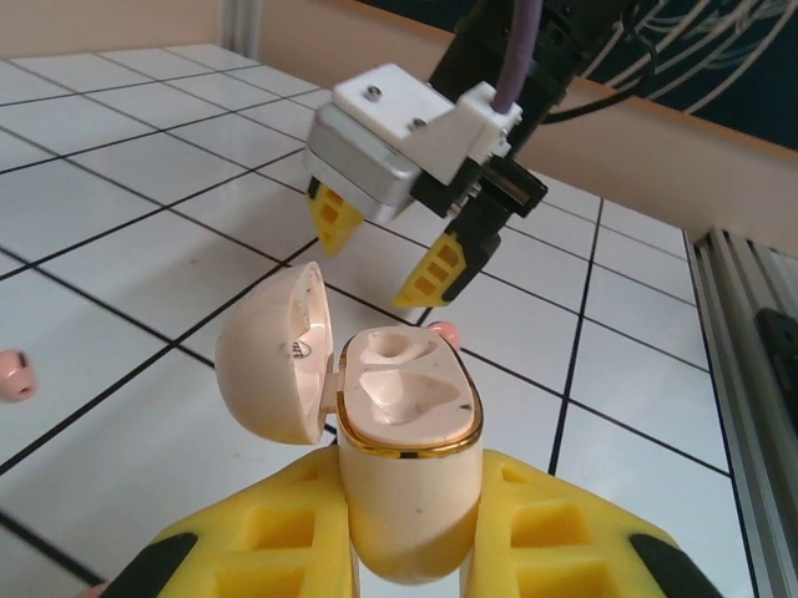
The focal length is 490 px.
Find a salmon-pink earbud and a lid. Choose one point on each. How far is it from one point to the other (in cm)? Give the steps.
Salmon-pink earbud: pixel (18, 379), depth ≈ 20.6 cm
Lid: pixel (276, 341), depth ≈ 6.7 cm
Gap in the image plane ≈ 14.6 cm
Depth gap = 20.6 - 6.7 = 13.9 cm
Distance = sqrt(gap in the image plane^2 + depth gap^2) = sqrt(14.6^2 + 13.9^2) = 20.2 cm
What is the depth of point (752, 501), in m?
0.269
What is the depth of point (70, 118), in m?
0.422
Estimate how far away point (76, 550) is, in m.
0.170
